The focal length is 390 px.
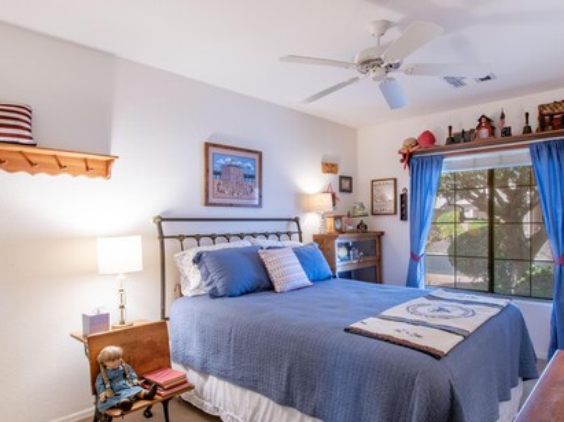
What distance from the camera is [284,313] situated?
235 centimetres

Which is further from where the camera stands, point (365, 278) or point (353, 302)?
point (365, 278)

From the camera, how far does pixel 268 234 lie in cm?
405

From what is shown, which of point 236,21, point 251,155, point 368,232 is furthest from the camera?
point 368,232

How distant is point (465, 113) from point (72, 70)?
12.3 ft

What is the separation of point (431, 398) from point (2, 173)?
8.91ft

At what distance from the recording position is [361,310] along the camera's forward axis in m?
2.41

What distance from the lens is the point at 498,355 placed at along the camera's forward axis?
2052 millimetres

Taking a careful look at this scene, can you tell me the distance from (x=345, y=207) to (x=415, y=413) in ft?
12.1

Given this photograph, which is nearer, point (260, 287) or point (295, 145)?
point (260, 287)

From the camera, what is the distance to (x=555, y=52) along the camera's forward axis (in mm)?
2886

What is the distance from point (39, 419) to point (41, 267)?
39.1 inches

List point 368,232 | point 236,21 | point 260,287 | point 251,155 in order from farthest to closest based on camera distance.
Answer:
point 368,232 → point 251,155 → point 260,287 → point 236,21

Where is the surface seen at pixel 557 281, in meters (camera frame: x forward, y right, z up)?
(3.51, 2.59, -0.67)

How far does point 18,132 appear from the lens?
2478mm

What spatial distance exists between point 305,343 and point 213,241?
177 cm

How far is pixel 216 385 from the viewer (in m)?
2.57

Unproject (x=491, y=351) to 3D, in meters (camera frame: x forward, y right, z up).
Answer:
(1.98, 1.12, -0.75)

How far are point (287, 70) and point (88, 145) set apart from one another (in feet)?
5.35

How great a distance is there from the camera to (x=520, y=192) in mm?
4006

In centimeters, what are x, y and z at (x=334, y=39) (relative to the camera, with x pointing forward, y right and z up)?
(268, 36, 115)

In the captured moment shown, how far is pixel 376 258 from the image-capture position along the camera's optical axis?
4883 mm

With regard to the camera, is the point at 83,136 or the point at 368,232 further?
the point at 368,232
